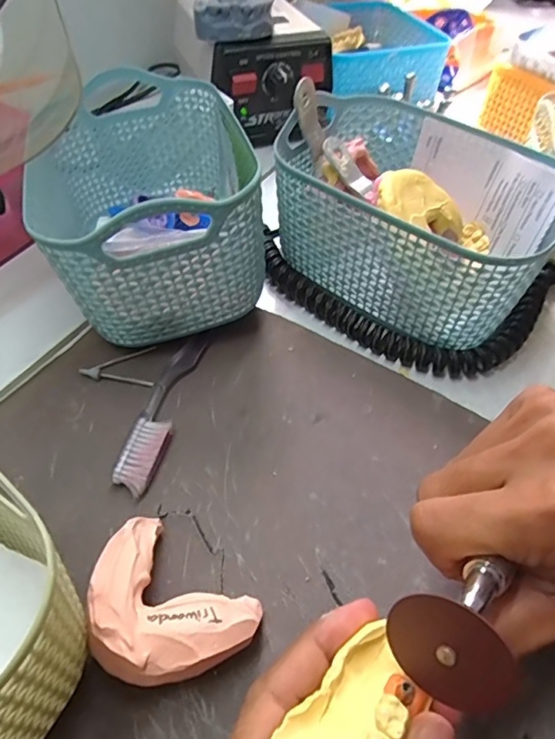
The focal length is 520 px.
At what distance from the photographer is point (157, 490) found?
9.80 inches

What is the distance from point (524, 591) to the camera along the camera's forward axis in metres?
0.171

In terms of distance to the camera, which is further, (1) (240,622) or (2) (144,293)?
(2) (144,293)

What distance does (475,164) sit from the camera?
335mm

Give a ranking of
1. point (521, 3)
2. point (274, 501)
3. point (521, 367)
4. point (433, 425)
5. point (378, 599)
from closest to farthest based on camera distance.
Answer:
point (378, 599) < point (274, 501) < point (433, 425) < point (521, 367) < point (521, 3)

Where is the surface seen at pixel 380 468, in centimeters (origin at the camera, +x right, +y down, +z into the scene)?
(5.2, 5.0, 26.2)

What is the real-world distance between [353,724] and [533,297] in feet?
0.911

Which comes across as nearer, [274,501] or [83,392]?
[274,501]

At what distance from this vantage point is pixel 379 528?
24.1 centimetres

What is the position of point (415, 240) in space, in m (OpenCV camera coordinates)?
(0.070, -0.065, 0.261)

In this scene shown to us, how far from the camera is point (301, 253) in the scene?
329 mm

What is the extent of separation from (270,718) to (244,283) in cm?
19.9

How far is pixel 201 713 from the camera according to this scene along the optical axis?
0.634 feet

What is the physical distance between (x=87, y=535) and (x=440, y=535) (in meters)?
0.153

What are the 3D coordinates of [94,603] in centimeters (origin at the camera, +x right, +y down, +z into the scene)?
(-6.6, 8.4, 18.6)

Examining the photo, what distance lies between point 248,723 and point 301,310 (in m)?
0.235

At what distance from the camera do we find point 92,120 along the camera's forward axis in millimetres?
340

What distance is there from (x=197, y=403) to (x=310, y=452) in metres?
0.067

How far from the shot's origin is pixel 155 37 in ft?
1.830

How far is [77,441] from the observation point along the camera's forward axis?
0.871 ft

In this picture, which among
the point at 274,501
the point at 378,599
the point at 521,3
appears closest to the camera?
the point at 378,599

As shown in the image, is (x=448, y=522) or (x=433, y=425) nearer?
(x=448, y=522)

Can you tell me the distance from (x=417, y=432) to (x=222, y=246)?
0.141 metres
